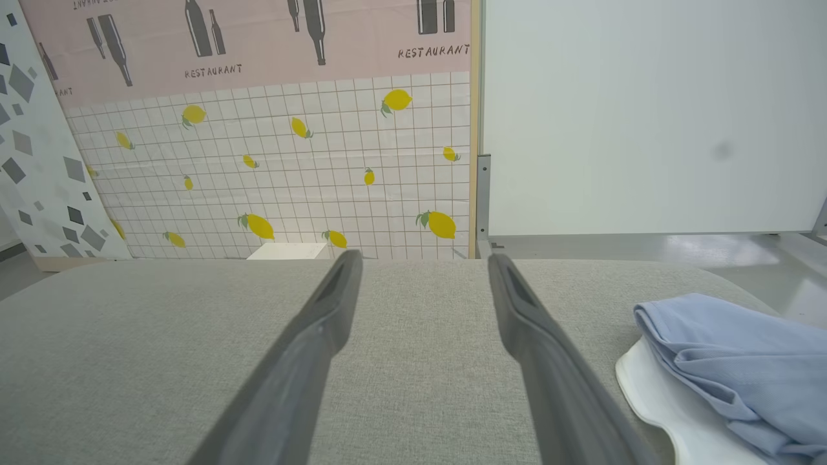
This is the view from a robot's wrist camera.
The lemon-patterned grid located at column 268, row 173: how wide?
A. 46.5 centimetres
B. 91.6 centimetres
A.
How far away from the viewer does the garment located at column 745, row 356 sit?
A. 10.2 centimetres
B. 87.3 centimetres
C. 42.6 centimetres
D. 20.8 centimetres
D.
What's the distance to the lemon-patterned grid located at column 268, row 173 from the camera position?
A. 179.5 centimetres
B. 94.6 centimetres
B.
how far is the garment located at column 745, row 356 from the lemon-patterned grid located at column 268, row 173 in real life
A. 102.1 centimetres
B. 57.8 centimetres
A.
